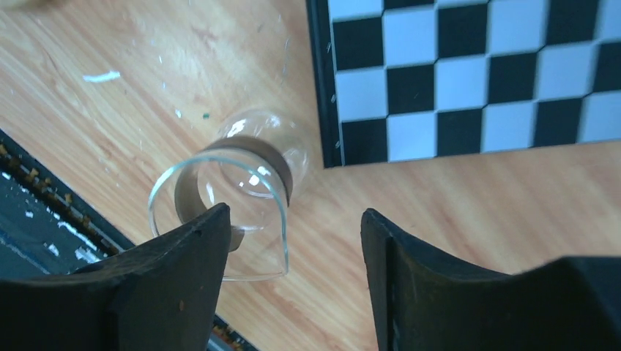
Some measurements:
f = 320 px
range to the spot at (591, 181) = 0.283 m.
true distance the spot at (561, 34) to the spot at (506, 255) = 0.204 m.
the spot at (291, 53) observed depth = 0.259 m.
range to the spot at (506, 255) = 0.311 m.
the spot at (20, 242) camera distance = 0.328 m.
